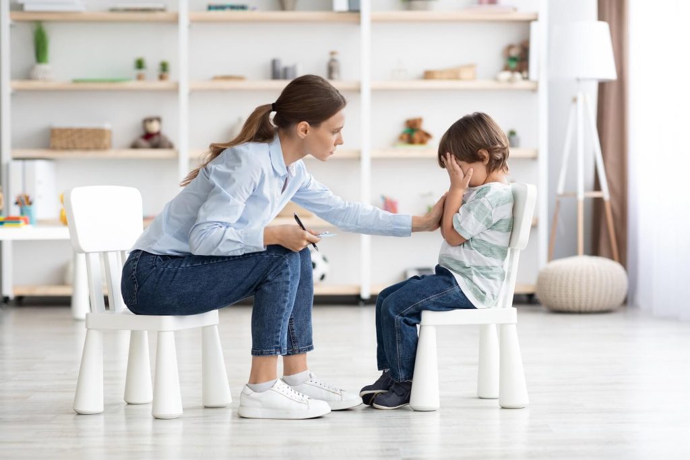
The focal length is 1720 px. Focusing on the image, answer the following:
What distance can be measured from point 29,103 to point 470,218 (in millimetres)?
5827

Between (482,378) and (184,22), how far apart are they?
5.05 m

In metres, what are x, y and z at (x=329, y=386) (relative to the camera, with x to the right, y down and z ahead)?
(-0.04, 0.40, 4.41)

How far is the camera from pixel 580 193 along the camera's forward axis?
9.20 m

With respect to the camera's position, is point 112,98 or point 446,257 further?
point 112,98

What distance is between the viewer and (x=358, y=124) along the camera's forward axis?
984 cm

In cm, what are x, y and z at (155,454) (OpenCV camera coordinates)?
(-39, 46, 354)

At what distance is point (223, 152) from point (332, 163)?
222 inches

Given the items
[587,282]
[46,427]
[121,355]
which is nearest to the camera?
[46,427]

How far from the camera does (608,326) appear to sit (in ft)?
25.2

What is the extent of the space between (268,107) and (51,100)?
5650mm

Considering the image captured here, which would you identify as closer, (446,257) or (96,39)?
(446,257)

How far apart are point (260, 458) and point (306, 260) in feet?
2.97

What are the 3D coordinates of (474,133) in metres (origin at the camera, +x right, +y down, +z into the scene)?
(0.34, -0.25, 4.45)

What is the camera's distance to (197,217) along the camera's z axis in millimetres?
4141

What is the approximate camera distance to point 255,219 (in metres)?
4.20

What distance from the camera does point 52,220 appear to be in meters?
9.45

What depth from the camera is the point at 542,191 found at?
9.48 meters

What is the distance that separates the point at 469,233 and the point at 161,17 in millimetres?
5365

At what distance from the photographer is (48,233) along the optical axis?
683cm

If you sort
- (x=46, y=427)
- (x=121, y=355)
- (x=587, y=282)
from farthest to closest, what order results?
(x=587, y=282) > (x=121, y=355) > (x=46, y=427)

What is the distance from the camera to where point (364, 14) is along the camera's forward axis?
9336 mm

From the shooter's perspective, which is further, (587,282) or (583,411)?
(587,282)
